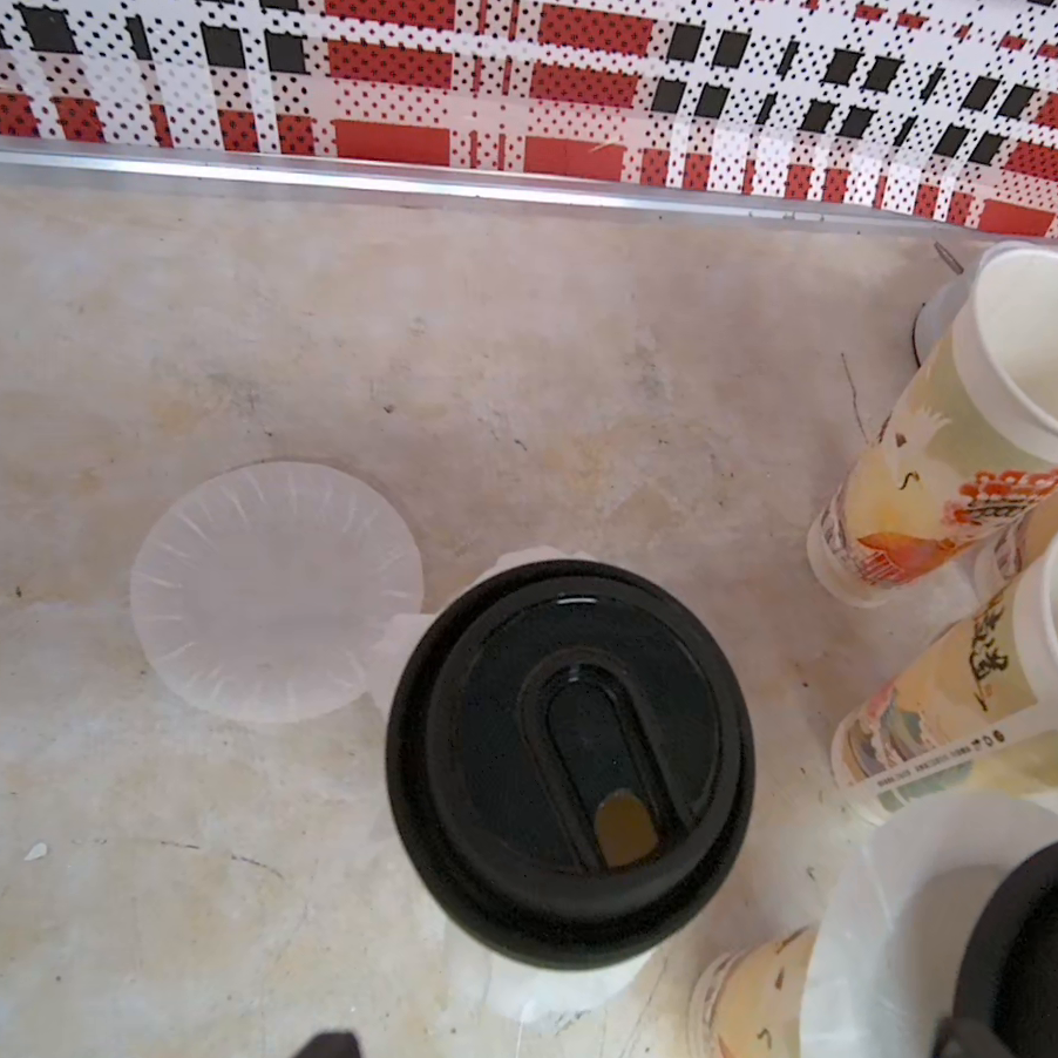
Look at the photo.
Prompt: Can you tell whether the round paper at column 276, row 569 is broader than 0.04 metres?
Response: Yes.

Prompt: Quick check: width of the black lid at column 574, row 774? Answer in a sentence.
Response: The black lid at column 574, row 774 is roughly 0.082 metres across.

Prompt: Please estimate how far the black lid at column 574, row 774 lies from the round paper at column 276, row 569. Answer in a sentence.
Response: A straight line from the black lid at column 574, row 774 to the round paper at column 276, row 569 would be 0.241 metres long.

Prompt: Order the round paper at column 276, row 569 and the black lid at column 574, row 774 by distance to the camera: which is closest? Answer in a sentence.
Response: Comparing how far the round paper at column 276, row 569 and the black lid at column 574, row 774 are from the camera, the nearer is the black lid.

